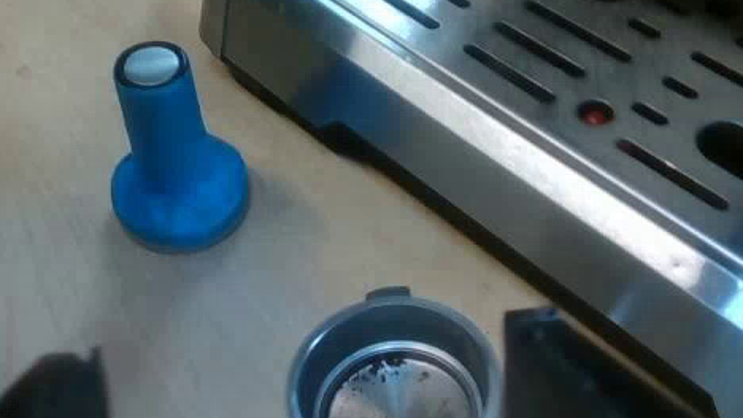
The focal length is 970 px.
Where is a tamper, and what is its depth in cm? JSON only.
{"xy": [175, 161], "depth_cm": 33.0}
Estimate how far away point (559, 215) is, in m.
0.289
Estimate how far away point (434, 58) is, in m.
0.324
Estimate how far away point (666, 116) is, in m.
0.301
